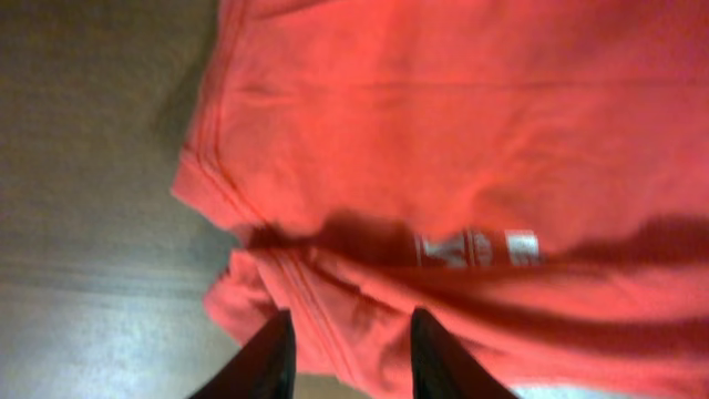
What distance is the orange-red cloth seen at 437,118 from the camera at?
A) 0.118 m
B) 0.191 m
B)
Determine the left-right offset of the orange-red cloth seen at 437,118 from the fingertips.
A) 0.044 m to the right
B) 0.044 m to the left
A)
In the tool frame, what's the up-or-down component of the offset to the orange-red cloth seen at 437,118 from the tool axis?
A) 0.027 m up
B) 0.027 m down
A)
